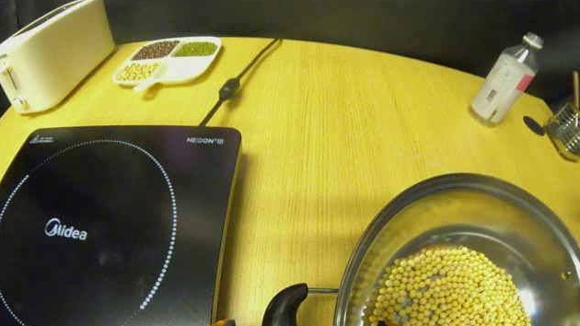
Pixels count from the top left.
What's the distance to point (x=324, y=309) from the camera position?

Approximately 0.217 meters

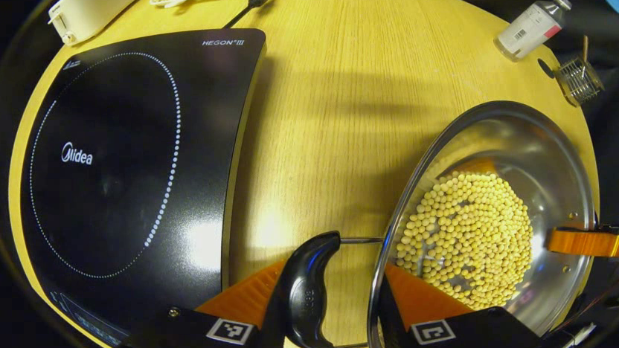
What's the distance to point (x=449, y=224) from the camera position?

Approximately 0.184 meters

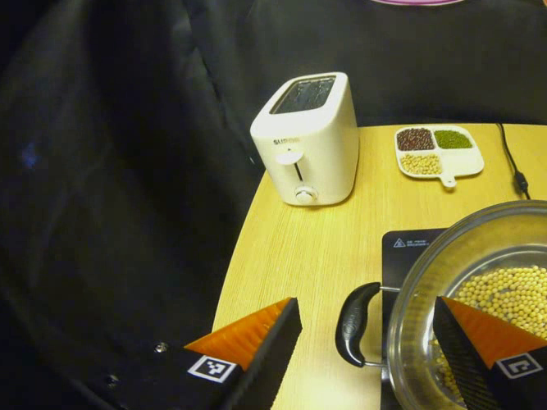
What's the distance to point (x=357, y=55) from the camera position?

Approximately 0.429 meters

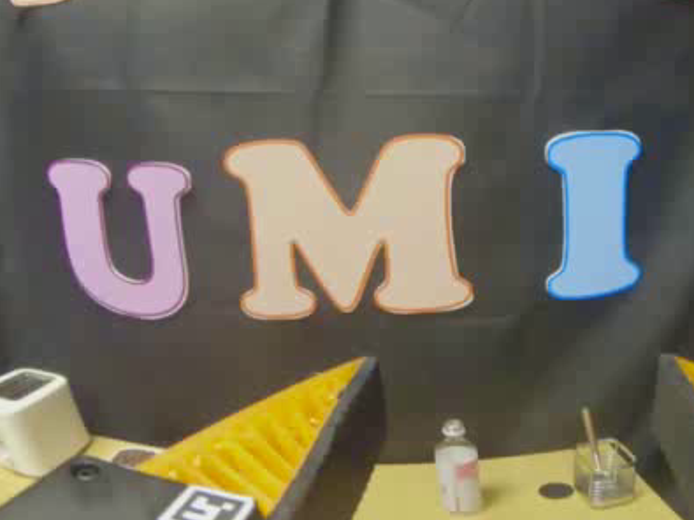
What's the distance to point (x=123, y=160) from the camera position?

Approximately 0.943 meters

